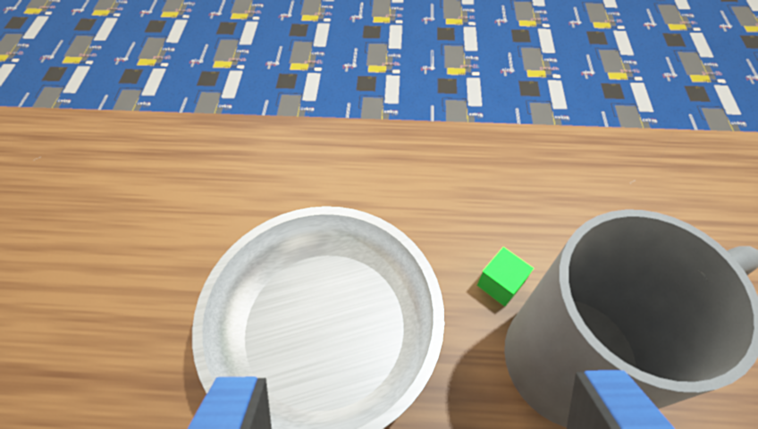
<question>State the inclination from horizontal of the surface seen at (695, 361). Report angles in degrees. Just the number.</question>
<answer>90</answer>
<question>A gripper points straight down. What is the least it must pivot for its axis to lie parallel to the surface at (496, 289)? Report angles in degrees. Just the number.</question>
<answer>0</answer>
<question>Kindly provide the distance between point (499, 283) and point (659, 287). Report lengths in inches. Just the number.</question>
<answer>3</answer>
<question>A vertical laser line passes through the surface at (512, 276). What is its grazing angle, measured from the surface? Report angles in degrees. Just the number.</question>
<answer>90</answer>
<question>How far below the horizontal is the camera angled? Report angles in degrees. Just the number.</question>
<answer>58</answer>
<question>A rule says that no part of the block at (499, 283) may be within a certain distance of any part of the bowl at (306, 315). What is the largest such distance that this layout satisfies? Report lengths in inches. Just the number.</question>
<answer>1</answer>
